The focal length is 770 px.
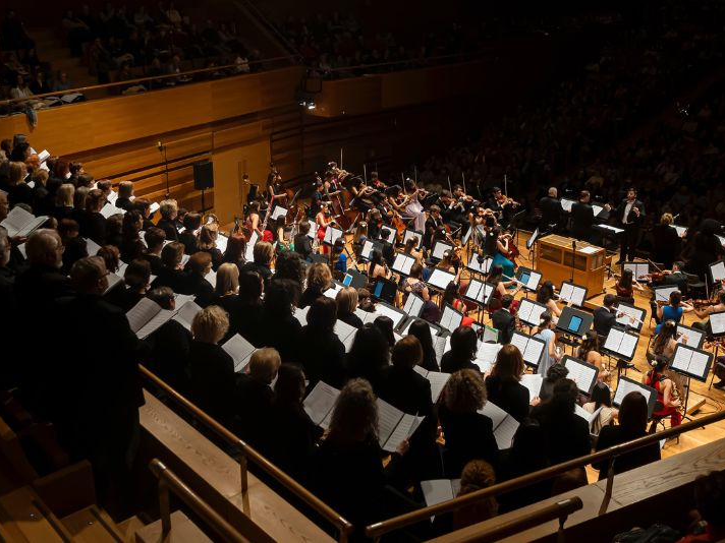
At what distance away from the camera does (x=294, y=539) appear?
3623 mm

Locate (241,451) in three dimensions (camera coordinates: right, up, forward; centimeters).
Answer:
(-58, -87, 372)

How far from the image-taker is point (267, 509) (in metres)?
3.83

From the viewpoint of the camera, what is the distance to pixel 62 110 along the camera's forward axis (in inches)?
478

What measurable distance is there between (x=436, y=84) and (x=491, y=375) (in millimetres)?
15398

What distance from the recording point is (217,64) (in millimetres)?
15629

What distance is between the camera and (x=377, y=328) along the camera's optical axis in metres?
5.19

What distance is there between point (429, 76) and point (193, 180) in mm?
7096

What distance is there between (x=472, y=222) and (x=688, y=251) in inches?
158

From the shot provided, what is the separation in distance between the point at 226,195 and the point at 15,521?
13.2 meters

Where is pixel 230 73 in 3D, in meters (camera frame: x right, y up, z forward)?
(-2.67, 4.01, 15.72)

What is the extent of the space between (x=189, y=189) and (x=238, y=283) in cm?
1022

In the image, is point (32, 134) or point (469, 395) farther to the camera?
point (32, 134)

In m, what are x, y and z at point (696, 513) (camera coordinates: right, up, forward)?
(1.76, -1.27, 4.02)

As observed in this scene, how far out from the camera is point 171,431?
14.6 ft

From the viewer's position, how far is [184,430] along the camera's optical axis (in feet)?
14.6

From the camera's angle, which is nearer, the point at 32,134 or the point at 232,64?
the point at 32,134

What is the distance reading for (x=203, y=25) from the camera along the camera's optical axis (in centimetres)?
1688

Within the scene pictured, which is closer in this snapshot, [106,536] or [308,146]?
[106,536]

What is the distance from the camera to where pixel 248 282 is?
18.2 ft

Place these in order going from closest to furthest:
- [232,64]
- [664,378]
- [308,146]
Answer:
[664,378]
[232,64]
[308,146]

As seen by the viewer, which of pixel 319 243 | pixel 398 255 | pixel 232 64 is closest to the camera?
pixel 398 255

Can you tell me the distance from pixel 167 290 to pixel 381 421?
162 centimetres
